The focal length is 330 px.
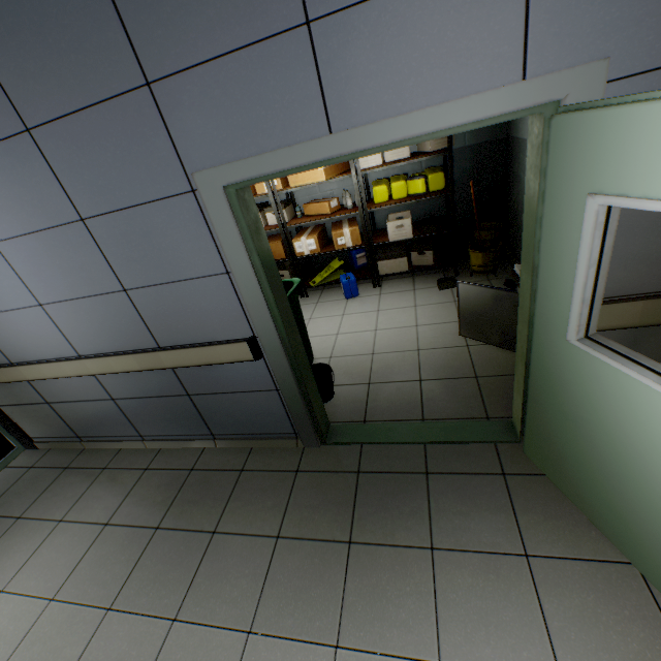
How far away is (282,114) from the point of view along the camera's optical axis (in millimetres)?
1548

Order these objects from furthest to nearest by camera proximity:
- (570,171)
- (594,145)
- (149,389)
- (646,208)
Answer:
(149,389), (570,171), (594,145), (646,208)

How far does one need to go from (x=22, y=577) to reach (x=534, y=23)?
14.4ft

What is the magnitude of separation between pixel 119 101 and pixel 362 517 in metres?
2.76

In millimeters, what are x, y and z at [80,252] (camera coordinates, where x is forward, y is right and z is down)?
(2182, -1653, -515)

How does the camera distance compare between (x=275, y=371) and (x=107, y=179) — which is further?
(x=275, y=371)

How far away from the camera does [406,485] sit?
2.32 meters

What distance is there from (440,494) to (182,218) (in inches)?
94.1

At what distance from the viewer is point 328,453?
2715 mm

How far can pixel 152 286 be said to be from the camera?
2.23m

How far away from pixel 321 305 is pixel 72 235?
3382 millimetres

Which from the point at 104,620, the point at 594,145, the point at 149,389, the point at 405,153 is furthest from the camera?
the point at 405,153

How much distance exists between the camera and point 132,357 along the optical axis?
8.39 feet

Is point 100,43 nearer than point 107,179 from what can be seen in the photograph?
Yes

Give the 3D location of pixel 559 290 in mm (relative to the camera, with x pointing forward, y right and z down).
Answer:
(1541, 1067, -185)

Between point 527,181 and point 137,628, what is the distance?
3.32 meters

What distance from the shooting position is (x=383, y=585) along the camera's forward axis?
186 centimetres

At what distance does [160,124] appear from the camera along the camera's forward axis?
167 cm

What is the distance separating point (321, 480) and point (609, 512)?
5.66 ft

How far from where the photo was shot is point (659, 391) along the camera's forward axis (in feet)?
4.09

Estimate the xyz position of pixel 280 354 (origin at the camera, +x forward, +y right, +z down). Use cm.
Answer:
(232, -35, 17)

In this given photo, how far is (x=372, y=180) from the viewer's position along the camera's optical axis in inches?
199

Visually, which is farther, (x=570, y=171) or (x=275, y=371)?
(x=275, y=371)
